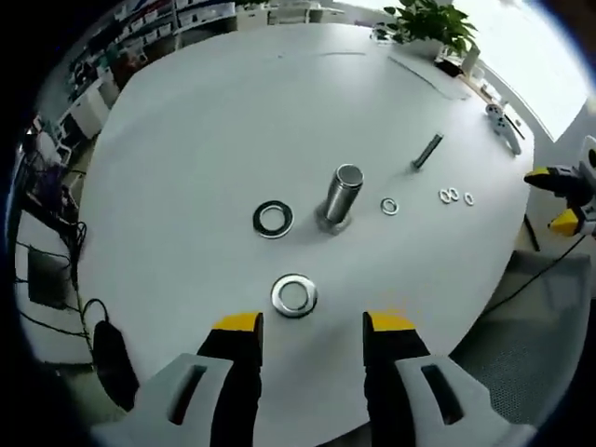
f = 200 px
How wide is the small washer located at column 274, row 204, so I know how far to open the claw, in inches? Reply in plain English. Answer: Side to side, the width of the small washer located at column 274, row 204 is about 1.4 in.
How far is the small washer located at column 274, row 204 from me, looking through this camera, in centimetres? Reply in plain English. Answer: Relative to the camera, the small washer located at column 274, row 204 sits at a depth of 17.9 cm.
